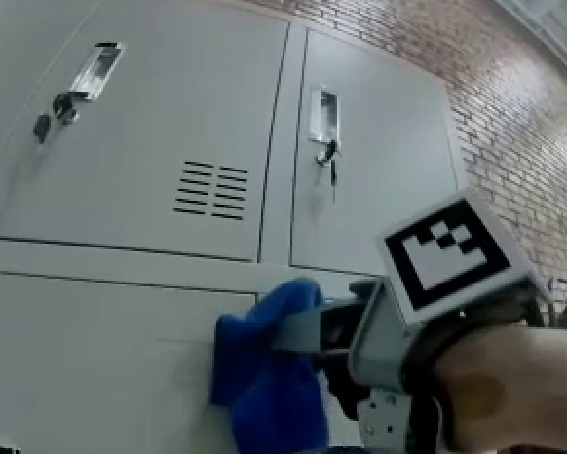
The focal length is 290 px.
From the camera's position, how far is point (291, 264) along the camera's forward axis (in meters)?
0.29

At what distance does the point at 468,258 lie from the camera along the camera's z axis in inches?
4.93

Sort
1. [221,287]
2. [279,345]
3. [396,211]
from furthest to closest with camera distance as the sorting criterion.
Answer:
[396,211], [221,287], [279,345]

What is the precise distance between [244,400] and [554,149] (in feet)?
8.21

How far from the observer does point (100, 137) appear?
30.4 cm

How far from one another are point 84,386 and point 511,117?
218.0 cm

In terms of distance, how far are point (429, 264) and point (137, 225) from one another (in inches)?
9.94

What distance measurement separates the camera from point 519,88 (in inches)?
69.61

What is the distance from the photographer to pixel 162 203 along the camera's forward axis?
0.29m

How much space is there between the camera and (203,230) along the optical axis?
0.29 m

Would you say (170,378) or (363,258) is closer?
(170,378)

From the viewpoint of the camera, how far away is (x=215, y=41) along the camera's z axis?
401 millimetres

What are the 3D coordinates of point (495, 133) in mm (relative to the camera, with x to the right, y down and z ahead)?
(1090, -559, 1331)

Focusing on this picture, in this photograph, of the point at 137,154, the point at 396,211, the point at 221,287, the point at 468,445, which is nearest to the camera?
the point at 468,445

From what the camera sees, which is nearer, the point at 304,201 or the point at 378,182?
the point at 304,201

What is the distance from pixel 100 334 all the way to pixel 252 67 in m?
0.36

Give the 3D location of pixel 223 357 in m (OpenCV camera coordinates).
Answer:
(-0.052, 0.104, 0.226)

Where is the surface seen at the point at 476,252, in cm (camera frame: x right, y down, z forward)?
(9.3, 0.9, 12.4)

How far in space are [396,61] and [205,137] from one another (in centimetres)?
39.3

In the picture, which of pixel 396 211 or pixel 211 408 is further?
pixel 396 211

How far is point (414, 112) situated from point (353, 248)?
0.944ft

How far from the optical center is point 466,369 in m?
0.11

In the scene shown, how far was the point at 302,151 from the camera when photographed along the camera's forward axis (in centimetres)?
35.6
